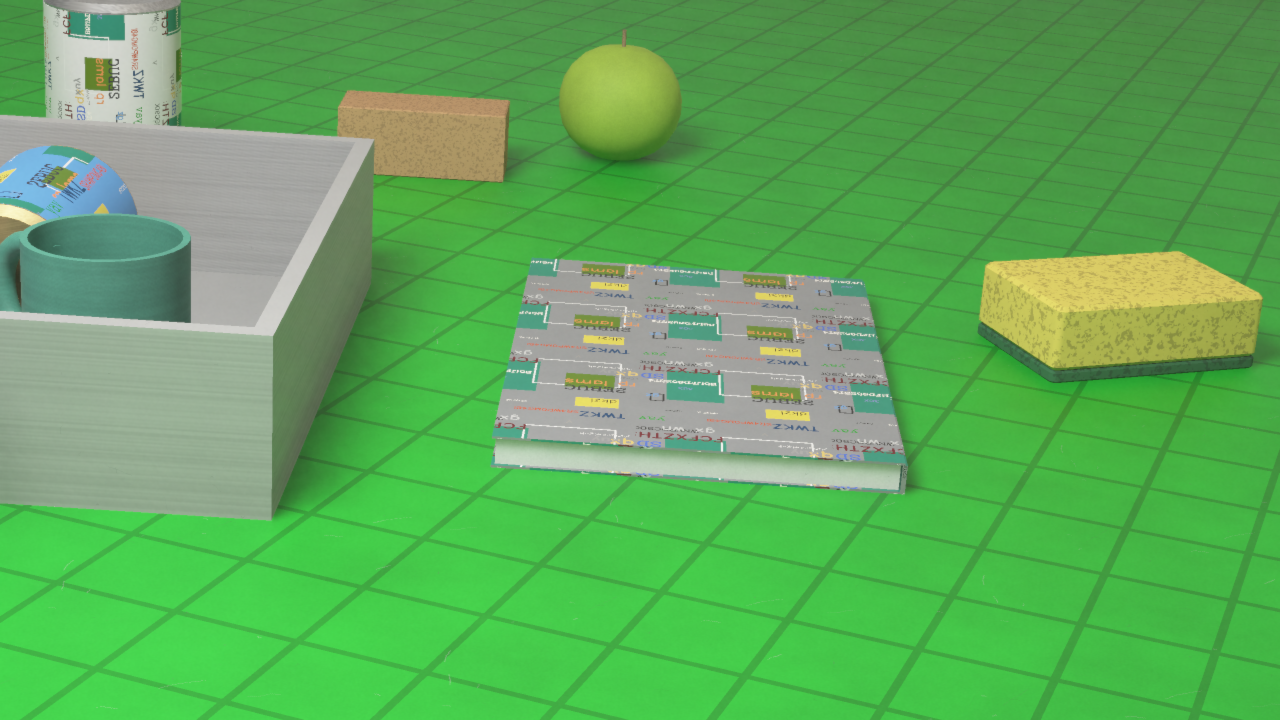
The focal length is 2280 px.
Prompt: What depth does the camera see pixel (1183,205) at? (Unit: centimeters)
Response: 140.0

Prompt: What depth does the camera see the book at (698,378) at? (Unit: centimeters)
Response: 101.4

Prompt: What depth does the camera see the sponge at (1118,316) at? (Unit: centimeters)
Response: 107.8

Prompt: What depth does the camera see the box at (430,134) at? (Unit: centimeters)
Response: 134.1

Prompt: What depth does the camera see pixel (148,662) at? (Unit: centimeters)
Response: 76.1

